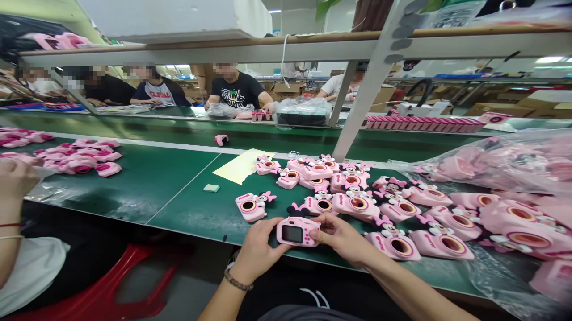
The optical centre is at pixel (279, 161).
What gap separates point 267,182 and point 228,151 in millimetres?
330

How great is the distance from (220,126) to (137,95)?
146.2 centimetres

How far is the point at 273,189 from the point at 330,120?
713 mm

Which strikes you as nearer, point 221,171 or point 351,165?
point 351,165

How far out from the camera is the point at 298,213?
35.2 centimetres

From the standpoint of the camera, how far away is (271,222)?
0.312m

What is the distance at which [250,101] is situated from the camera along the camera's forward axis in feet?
4.727

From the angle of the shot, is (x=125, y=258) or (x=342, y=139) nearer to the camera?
(x=342, y=139)

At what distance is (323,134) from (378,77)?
597 millimetres

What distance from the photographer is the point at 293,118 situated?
0.927m

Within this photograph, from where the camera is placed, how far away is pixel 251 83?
1.301 metres

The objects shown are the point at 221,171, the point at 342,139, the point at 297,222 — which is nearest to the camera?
the point at 297,222

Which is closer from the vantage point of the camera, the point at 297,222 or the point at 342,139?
the point at 297,222

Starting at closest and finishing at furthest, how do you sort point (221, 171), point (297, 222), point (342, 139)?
point (297, 222) → point (342, 139) → point (221, 171)

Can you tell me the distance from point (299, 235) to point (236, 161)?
433mm

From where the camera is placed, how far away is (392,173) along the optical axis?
548mm

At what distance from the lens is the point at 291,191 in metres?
0.463

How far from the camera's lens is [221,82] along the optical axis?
1.324 metres

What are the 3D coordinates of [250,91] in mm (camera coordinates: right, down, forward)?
(-277, -900, 1361)

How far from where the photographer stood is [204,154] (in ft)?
2.191

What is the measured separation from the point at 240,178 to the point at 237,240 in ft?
0.804

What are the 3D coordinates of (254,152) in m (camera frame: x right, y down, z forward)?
(-0.114, -0.055, 0.662)

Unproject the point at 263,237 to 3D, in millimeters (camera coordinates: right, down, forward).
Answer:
(-30, 207, 283)
